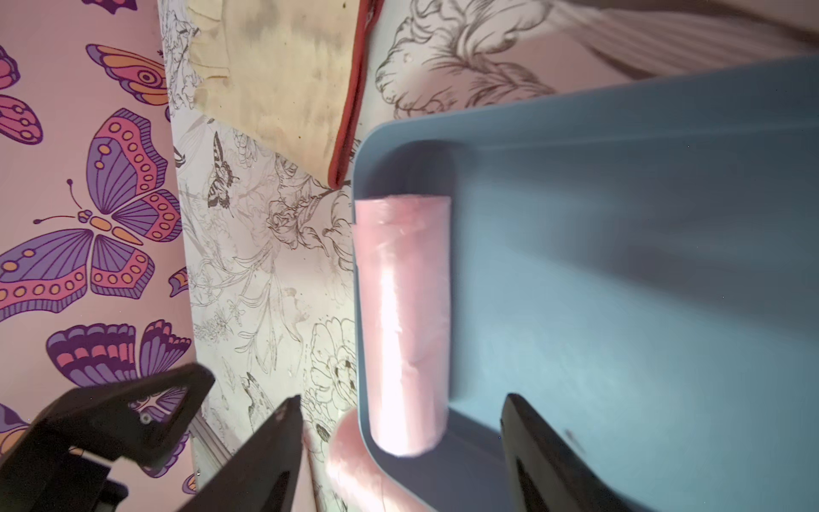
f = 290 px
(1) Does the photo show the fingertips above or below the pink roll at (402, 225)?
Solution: Below.
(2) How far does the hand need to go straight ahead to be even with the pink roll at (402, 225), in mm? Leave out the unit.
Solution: 61
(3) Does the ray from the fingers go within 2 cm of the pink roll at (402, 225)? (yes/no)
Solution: No.
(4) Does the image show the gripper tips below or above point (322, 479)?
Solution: Above.
